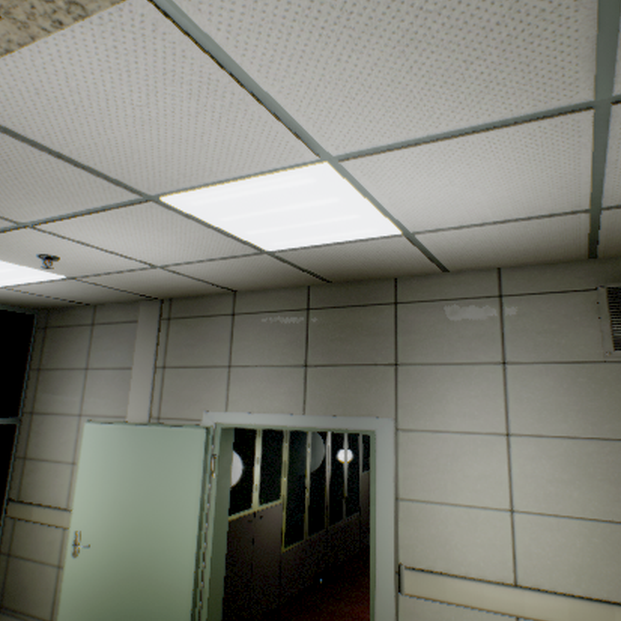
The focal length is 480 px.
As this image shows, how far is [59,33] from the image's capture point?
4.34ft

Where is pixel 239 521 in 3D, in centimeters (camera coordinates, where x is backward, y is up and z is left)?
(-503, -209, 68)

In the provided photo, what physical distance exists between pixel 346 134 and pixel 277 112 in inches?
10.5

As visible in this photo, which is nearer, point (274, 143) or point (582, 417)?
point (274, 143)

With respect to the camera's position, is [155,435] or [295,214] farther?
[155,435]

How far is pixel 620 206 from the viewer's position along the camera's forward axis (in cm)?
227

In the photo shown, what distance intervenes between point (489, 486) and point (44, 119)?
3.26 metres

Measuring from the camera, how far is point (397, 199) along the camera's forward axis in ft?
7.54

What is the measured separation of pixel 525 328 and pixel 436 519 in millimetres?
1490

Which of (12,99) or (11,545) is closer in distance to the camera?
(12,99)

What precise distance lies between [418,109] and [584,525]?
9.26 feet

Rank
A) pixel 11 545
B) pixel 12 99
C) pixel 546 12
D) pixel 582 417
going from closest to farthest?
pixel 546 12
pixel 12 99
pixel 582 417
pixel 11 545

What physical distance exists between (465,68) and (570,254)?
217 centimetres

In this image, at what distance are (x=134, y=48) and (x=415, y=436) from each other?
3.07 meters

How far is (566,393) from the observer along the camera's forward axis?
3124mm

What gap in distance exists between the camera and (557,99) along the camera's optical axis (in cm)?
145

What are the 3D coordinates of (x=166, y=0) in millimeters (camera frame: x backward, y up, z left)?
(-1196, 777, 356)

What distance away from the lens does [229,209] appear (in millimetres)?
2543

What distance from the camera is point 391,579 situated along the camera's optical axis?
11.5ft

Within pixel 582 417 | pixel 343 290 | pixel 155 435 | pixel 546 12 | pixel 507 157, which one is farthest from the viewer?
pixel 155 435

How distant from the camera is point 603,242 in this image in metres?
2.79

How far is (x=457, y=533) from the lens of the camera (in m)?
3.34

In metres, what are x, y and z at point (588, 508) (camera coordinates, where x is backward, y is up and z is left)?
(-2.97, -1.25, -1.76)
